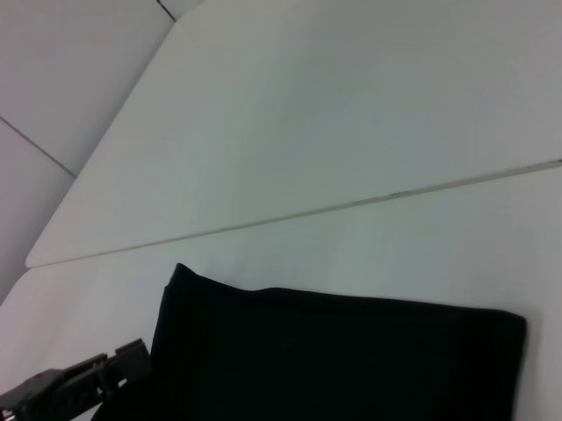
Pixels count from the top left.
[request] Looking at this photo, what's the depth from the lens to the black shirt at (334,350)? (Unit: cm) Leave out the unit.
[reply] 33.1
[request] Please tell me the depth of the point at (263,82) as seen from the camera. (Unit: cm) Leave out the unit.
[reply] 65.1
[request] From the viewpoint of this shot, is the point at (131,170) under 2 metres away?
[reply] yes
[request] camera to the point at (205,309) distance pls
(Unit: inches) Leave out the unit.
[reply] 17.0
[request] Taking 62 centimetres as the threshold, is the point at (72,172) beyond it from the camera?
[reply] yes
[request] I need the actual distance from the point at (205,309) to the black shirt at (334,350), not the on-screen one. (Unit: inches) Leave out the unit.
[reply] 5.5
